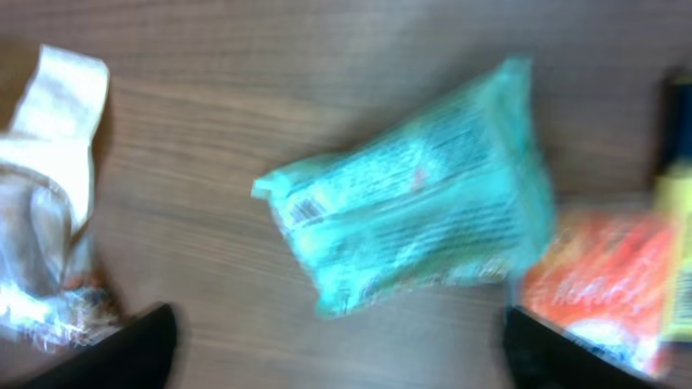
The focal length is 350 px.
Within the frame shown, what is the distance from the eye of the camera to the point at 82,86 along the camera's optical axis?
192 mm

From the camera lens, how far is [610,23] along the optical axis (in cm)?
12.3

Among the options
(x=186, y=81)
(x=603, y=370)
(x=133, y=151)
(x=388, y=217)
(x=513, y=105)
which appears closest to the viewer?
(x=603, y=370)

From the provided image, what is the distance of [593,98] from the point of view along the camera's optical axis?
13.3cm

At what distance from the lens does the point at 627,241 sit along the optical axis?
12.7 cm

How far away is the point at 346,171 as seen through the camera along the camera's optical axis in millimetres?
146

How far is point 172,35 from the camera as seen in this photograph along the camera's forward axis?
17.2 cm

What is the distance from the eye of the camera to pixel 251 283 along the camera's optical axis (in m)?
0.220

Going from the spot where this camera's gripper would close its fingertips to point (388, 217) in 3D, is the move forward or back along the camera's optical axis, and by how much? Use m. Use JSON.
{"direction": "forward", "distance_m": 0.051}

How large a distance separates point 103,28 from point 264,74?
0.094 m

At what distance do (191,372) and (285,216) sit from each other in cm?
19.2

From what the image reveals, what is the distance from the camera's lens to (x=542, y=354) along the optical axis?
2.79 inches

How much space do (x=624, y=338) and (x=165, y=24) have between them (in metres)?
0.245

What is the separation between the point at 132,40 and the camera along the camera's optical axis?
17.9 centimetres

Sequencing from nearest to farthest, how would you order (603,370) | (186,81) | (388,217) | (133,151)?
(603,370) → (388,217) → (186,81) → (133,151)

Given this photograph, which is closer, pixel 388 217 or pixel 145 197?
pixel 388 217

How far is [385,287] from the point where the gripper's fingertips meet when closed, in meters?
0.063

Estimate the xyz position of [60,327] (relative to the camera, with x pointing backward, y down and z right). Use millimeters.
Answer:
(-247, 96, -202)

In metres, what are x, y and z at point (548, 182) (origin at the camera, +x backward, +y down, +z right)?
(-0.149, -0.005, 0.088)

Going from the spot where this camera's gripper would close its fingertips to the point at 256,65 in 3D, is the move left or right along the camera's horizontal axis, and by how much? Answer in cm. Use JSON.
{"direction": "left", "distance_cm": 4.1}

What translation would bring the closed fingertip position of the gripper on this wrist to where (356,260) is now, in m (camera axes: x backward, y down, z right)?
(-0.062, -0.004, 0.006)

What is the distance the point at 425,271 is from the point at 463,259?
0.053 feet

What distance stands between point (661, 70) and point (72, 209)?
31.2cm

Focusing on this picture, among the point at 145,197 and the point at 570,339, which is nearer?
the point at 570,339

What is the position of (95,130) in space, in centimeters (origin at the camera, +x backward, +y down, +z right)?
(-20.8, -3.8, -14.8)

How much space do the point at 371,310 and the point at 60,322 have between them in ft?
0.714

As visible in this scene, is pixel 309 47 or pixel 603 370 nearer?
pixel 603 370
